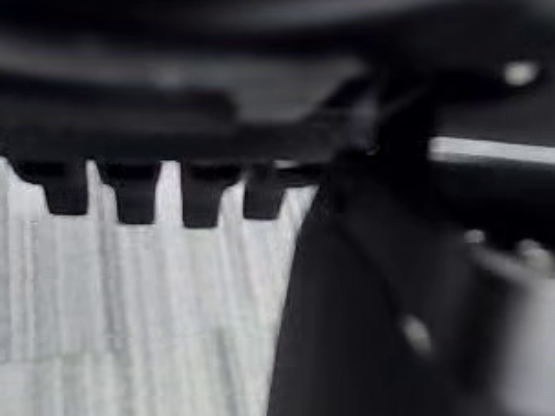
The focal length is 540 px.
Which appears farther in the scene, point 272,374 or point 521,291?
point 272,374

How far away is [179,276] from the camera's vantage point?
62.1 centimetres

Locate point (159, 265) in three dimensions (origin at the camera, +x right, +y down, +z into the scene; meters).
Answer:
(-0.136, 0.067, 0.615)

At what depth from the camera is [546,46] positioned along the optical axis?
56mm

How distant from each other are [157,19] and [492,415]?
0.141 feet

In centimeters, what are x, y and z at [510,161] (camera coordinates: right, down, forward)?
(2.1, -0.4, 5.4)

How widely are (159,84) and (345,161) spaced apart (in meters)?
0.021

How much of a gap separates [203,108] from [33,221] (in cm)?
57.4

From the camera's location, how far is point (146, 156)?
72 millimetres

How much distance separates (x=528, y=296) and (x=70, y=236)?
1.938 feet

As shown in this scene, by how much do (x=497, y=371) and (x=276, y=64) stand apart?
3.2cm

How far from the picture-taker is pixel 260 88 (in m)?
0.056

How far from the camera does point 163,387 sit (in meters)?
0.575

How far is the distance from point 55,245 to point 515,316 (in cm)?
58.8

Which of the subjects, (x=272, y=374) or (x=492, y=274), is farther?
(x=272, y=374)

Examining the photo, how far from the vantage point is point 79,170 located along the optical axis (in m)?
0.099

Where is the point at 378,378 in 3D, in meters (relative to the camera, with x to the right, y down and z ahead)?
(0.009, 0.016, 0.052)

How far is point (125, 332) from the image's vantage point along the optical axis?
0.575 metres

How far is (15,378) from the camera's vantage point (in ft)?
1.695

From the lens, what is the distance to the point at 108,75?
53mm
